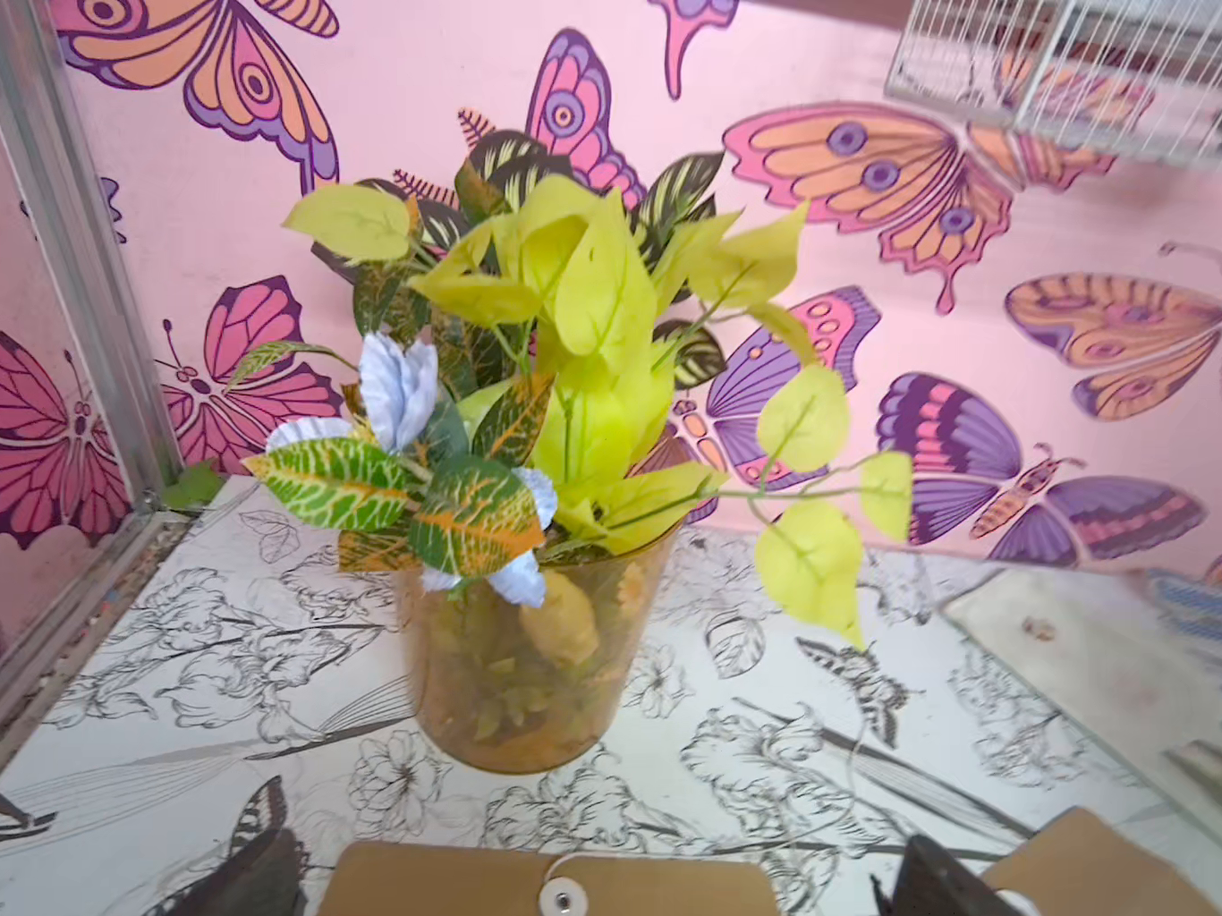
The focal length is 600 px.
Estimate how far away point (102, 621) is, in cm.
40.2
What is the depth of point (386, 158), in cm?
40.6
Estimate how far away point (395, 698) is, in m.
0.38
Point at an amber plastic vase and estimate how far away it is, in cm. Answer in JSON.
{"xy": [514, 673], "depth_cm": 29.0}
